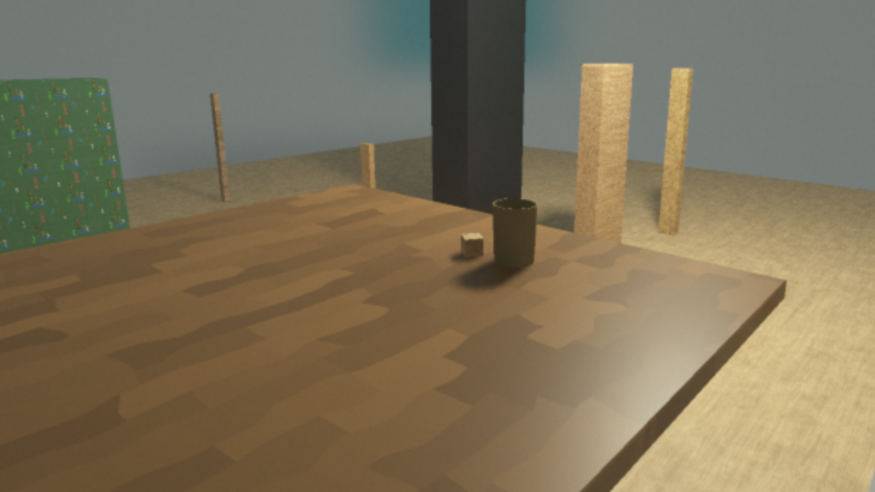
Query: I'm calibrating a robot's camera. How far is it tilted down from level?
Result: 18°
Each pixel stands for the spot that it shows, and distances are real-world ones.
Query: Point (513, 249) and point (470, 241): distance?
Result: 0.08 m
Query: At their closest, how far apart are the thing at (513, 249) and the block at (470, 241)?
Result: 0.02 m
